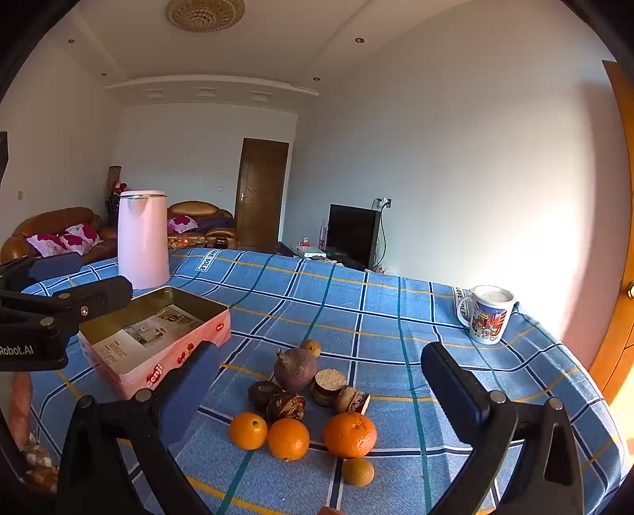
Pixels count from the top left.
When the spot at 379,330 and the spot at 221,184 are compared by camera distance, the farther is the spot at 221,184.
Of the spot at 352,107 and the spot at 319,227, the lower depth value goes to the spot at 352,107.
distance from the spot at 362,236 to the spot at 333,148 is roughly 4.8 ft
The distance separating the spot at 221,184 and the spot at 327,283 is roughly 13.5 ft.
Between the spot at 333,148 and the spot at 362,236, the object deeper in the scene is the spot at 333,148.
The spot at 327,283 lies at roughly 1.7 ft from the camera.
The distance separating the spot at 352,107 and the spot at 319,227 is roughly 5.0 ft.
